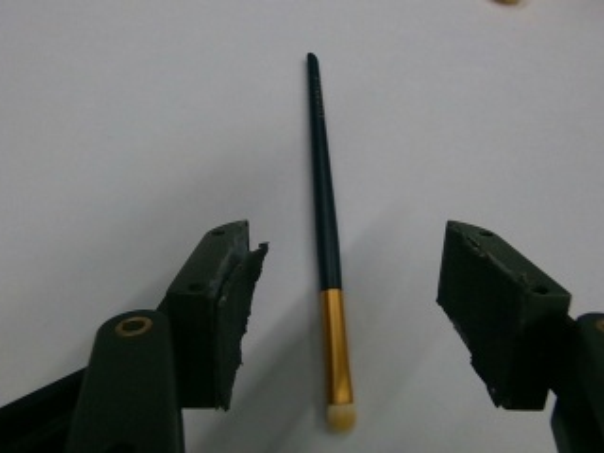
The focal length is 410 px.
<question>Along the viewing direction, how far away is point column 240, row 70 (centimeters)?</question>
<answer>17.9 cm from the camera.</answer>
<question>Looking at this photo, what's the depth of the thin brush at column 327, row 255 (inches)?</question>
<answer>5.6 in from the camera.</answer>
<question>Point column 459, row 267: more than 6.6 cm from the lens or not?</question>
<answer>Yes.</answer>
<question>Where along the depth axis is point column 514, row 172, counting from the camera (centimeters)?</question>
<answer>About 17.0 cm from the camera.</answer>
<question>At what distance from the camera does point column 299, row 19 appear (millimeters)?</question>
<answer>About 195 mm from the camera.</answer>
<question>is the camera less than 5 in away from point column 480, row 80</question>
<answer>No.</answer>
